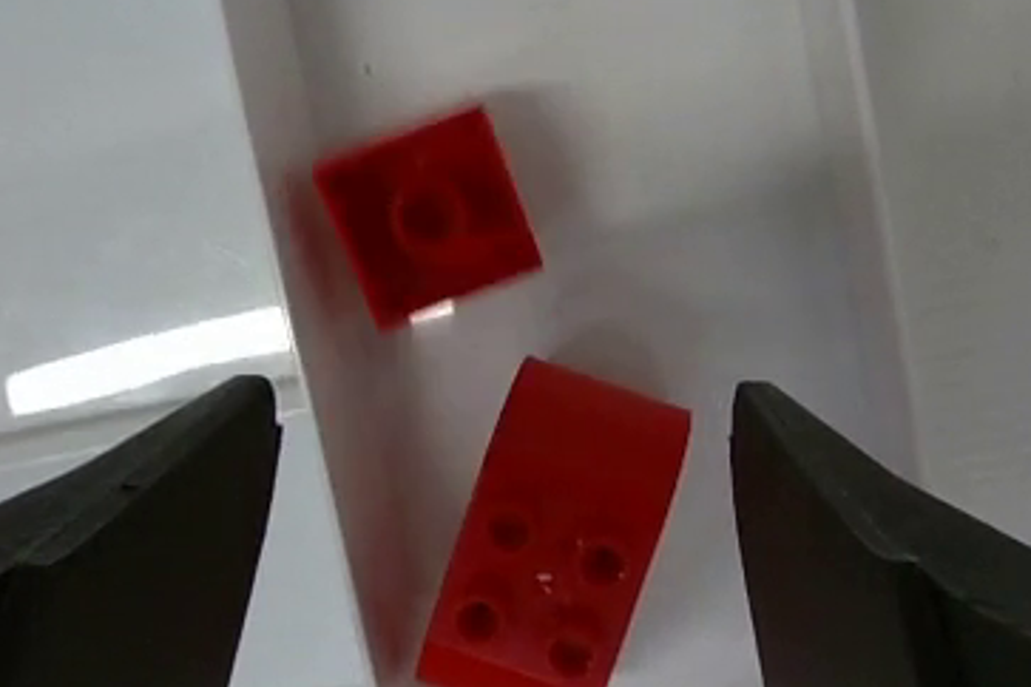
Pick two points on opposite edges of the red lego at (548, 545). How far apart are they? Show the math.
Actual size ≈ 3.0 cm
Endpoints: (467, 517), (641, 578)
Size in pixels = sqrt((641 - 467)^2 + (578 - 517)^2) = 184 px
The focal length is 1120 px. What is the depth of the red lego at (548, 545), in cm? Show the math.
Distance = focal length * actual size / size in pixels = 1120 * 3.0 / 184 = 18.3 cm
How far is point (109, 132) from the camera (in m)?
0.222
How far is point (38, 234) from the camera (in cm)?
22.6
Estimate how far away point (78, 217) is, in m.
0.224
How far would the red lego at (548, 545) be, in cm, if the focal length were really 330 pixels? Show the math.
Distance = focal length * actual size / size in pixels = 330 * 3.0 / 184 = 5.4 cm
